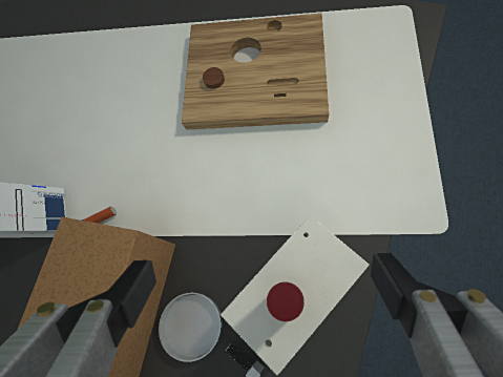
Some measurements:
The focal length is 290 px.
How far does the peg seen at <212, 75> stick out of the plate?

~7 mm

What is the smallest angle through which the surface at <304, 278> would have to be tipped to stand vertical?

~90 deg

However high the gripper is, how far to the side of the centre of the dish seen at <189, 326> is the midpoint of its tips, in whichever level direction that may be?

~95 mm

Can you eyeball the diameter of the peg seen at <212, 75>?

~24 mm

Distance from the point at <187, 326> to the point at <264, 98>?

~247 mm

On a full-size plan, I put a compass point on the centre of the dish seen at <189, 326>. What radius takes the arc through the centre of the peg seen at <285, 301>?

~95 mm

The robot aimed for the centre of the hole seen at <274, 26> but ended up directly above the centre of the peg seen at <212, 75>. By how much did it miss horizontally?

~100 mm

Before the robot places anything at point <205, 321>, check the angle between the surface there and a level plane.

~0 deg

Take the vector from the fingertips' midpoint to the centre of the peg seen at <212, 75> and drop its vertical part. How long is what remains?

~235 mm

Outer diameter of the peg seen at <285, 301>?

~24 mm

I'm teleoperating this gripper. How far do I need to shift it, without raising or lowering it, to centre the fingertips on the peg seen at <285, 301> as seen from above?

~17 mm

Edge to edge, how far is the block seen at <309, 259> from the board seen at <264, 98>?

~117 mm

